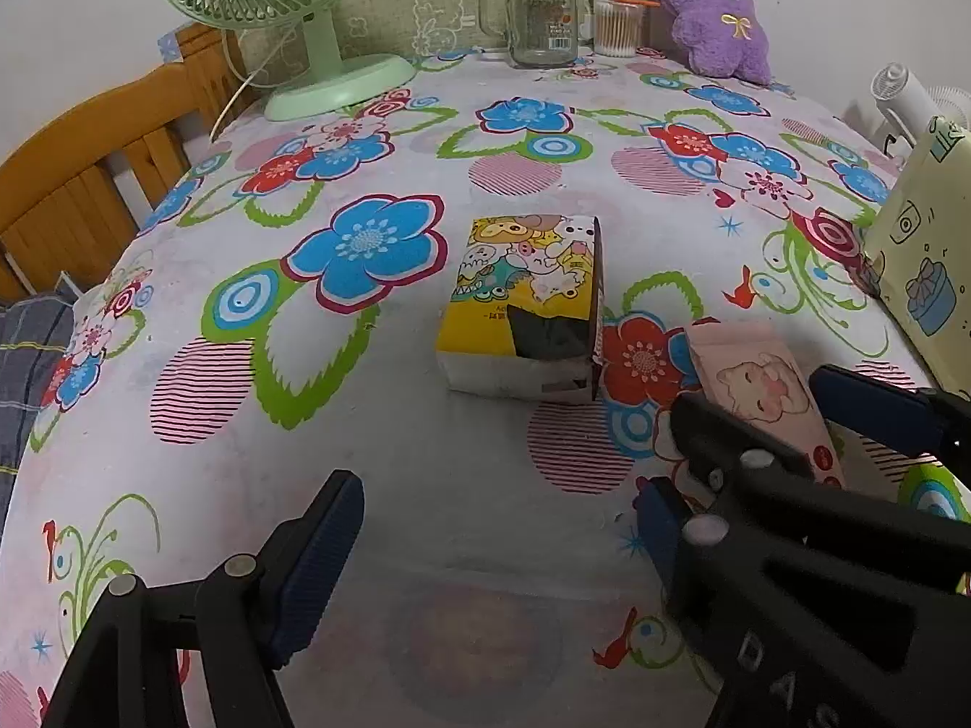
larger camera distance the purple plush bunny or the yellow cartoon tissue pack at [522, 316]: The purple plush bunny.
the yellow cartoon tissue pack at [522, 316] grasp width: 5 cm.
